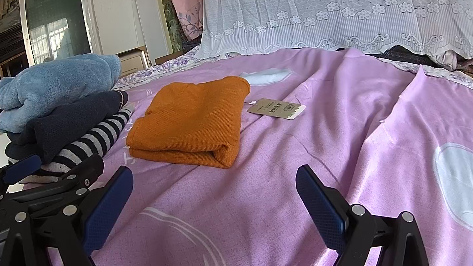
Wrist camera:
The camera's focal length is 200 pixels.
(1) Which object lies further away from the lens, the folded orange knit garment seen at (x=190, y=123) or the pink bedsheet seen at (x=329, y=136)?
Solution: The folded orange knit garment.
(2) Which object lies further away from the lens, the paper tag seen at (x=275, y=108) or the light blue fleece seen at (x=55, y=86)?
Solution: The paper tag.
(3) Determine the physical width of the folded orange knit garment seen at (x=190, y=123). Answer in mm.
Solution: 146 millimetres.
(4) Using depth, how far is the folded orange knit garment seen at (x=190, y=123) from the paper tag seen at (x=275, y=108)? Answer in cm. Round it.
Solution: 15 centimetres.
